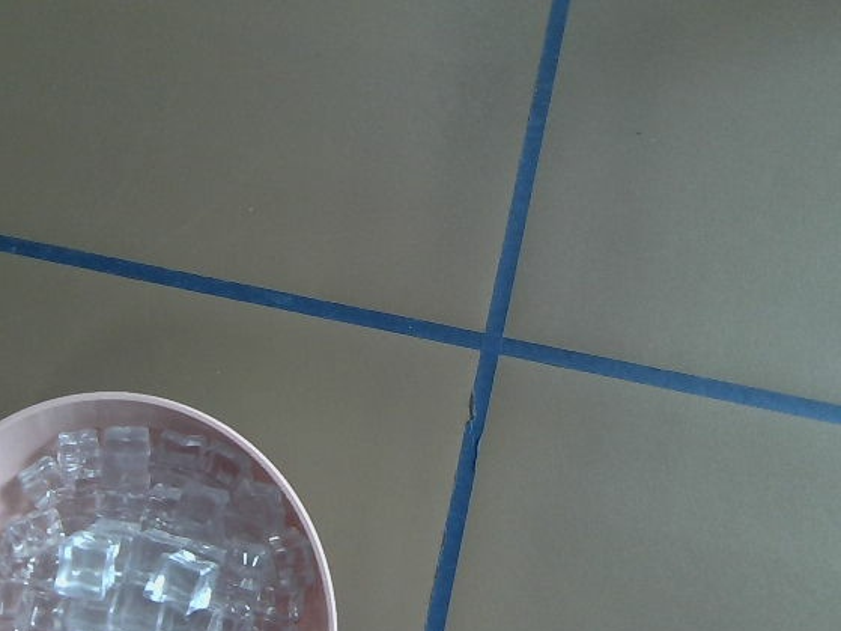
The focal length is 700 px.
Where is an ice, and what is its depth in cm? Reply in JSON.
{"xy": [86, 556], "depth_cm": 33.3}
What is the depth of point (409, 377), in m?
0.394
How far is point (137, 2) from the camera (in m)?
0.433
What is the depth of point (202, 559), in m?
0.337
